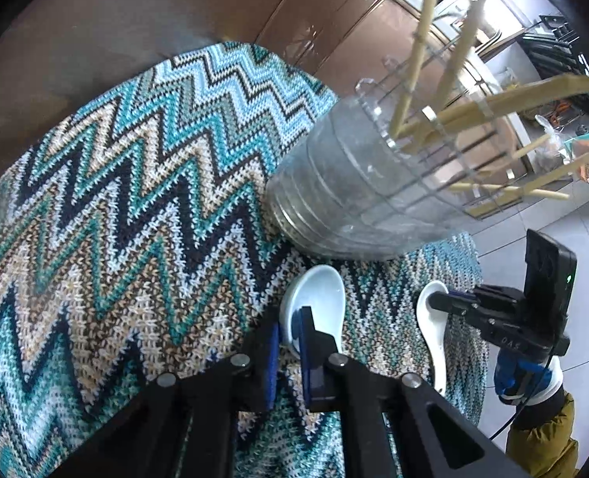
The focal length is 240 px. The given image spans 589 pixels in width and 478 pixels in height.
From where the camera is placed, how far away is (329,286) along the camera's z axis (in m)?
0.135

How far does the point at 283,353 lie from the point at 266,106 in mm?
210

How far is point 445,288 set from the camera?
20.9 centimetres

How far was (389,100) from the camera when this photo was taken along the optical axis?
0.079 meters

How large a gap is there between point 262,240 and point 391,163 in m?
0.088

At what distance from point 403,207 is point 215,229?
0.327ft

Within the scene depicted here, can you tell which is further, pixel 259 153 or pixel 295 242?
pixel 259 153

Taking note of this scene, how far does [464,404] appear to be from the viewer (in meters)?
0.198

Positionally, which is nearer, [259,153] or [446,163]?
[446,163]

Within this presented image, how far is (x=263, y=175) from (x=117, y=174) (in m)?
0.099

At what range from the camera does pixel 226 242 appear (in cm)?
13.2

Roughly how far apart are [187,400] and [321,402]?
0.044 metres

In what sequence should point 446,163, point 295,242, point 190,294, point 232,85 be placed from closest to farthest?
point 446,163
point 190,294
point 295,242
point 232,85

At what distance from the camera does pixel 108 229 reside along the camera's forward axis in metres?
0.096

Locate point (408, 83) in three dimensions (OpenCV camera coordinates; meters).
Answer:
(0.044, -0.060, 0.070)

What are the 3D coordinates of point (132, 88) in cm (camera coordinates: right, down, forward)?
(-12.7, -12.2, 13.0)

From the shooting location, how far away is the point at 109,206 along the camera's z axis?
0.100m

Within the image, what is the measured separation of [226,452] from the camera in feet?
0.126

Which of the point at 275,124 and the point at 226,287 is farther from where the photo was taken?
the point at 275,124

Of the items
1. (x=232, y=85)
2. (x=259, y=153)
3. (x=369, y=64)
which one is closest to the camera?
(x=259, y=153)

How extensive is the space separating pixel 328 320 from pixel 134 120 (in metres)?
0.187

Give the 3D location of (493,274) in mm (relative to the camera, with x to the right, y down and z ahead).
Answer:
(866, 141, 768)

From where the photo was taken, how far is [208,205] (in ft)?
0.440
